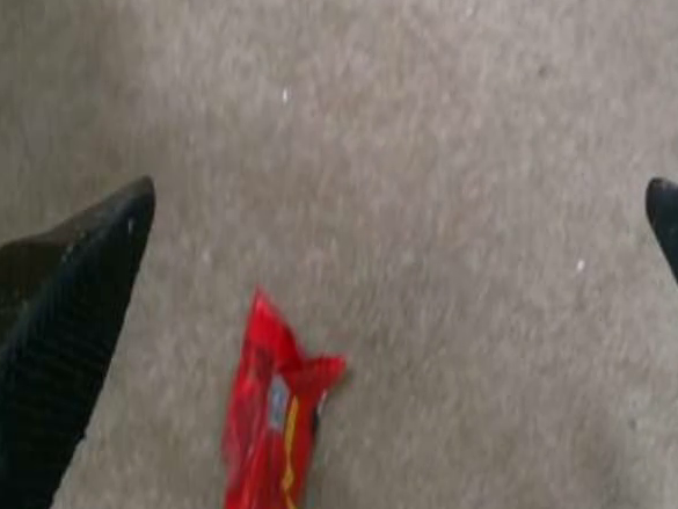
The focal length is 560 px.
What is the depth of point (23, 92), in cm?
25.0
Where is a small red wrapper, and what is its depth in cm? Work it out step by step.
Location: (277, 444)
Edges: (226, 419), (314, 438)
Size in pixels = √((314 − 226)² + (438 − 419)²) = 90 px
Physical size ≈ 3.2 cm
Depth = focal length × physical size / size in pixels = 560 × 3.2 / 90 = 19.9 cm
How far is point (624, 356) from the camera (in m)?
0.24
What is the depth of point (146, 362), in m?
0.21
